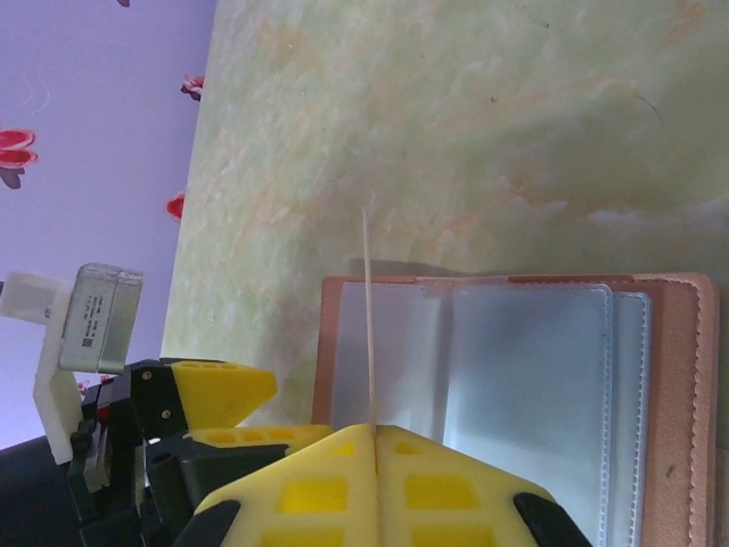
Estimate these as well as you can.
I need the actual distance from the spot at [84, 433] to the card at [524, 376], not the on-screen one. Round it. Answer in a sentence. In the real scene, the spot at [84, 433] and the card at [524, 376] are separated by 17 cm, point to point.
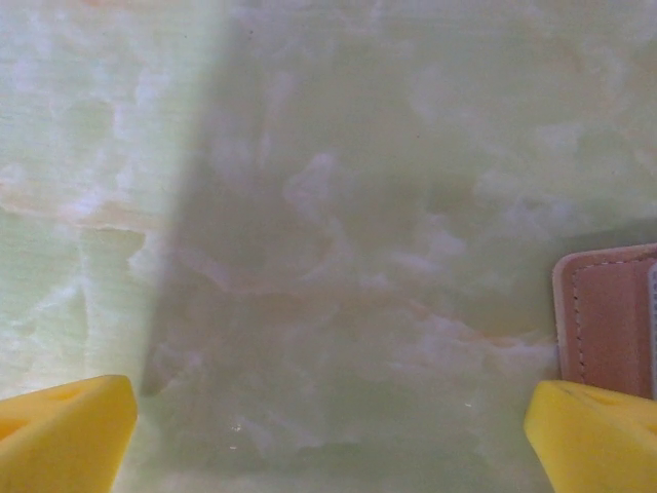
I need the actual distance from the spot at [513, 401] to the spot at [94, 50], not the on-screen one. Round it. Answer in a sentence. In the real scene, the spot at [513, 401] and the spot at [94, 50] are separated by 13 cm, point to point.
